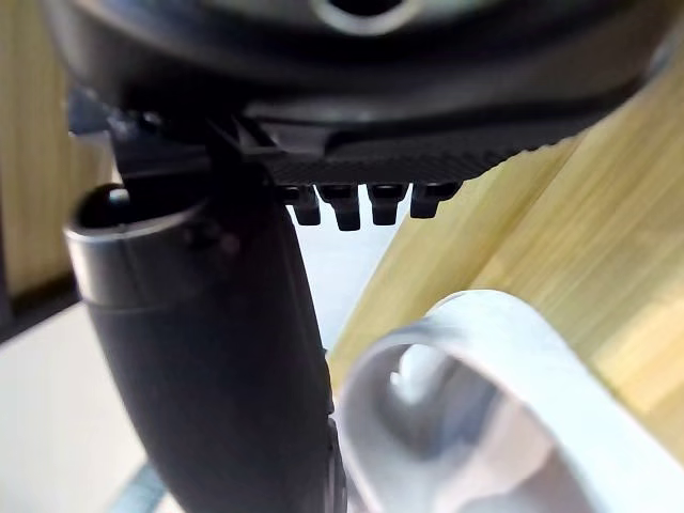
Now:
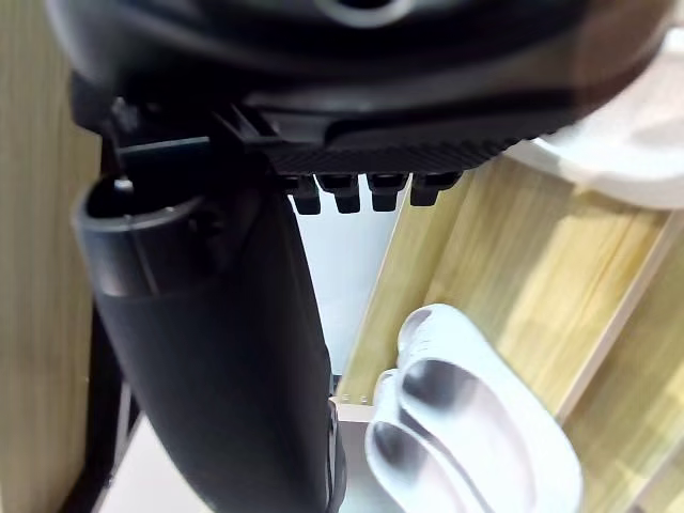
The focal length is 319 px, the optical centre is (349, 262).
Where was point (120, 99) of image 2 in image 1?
on the gripper
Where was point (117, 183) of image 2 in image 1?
on the gripper
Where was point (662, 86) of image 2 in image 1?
out of view
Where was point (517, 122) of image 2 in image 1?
on the gripper
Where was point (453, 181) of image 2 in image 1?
on the gripper
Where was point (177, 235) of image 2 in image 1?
on the gripper
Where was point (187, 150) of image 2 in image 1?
on the gripper
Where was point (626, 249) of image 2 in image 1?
out of view
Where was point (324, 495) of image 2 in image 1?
on the gripper
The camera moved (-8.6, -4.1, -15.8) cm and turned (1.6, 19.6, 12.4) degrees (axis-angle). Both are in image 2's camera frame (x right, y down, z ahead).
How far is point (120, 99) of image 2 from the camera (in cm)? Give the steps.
In image 1: it moves with the camera, so can't triangulate
Depth by eye ≈ 4.8 cm
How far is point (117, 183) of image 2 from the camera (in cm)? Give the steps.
In image 1: it moves with the camera, so can't triangulate
Depth by eye ≈ 4.7 cm
